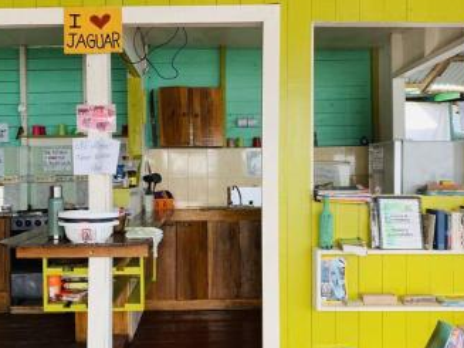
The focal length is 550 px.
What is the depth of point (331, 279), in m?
3.477
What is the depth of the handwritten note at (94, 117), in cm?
358.2
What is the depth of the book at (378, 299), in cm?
343.9
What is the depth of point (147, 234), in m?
3.697
